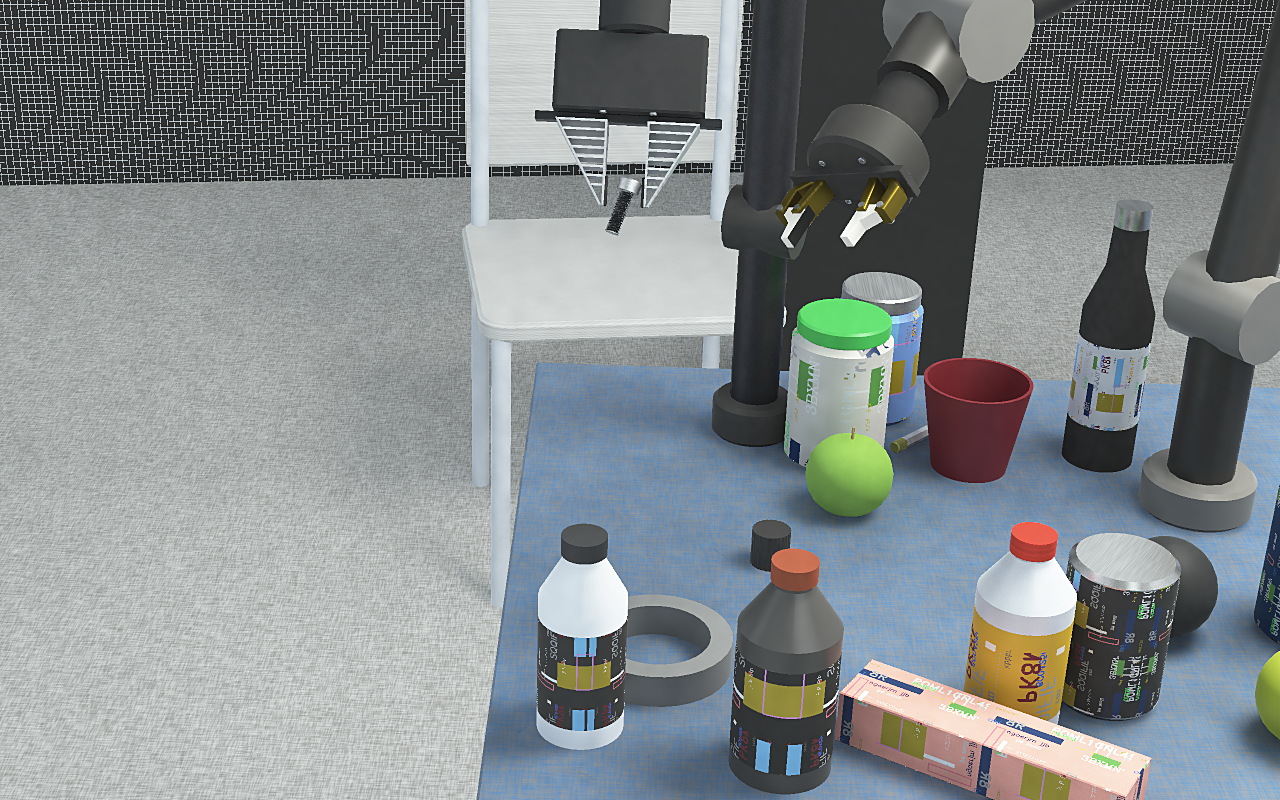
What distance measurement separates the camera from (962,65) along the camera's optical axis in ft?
4.202

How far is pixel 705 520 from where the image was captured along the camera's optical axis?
1.552 meters

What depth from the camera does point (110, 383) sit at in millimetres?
3514

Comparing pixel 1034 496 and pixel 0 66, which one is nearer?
pixel 1034 496

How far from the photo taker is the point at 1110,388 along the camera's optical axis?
63.69 inches

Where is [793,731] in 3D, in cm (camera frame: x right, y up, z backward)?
(9.6, -20.8, -121.1)

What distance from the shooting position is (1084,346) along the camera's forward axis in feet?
5.316

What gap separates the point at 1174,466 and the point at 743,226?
40.3 centimetres

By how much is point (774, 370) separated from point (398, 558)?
1.438 meters

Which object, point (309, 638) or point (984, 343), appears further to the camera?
point (984, 343)

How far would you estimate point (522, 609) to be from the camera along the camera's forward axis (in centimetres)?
142.1

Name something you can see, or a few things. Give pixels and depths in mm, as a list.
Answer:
- bottle (786, 680): 1195 mm

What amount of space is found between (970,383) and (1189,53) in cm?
337.0

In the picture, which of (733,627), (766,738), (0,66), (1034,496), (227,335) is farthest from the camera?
(0,66)

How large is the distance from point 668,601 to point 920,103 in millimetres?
398

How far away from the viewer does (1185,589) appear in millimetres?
1372

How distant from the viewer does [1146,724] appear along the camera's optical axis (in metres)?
1.316

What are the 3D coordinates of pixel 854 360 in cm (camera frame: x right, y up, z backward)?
(17.5, 3.2, -157.7)
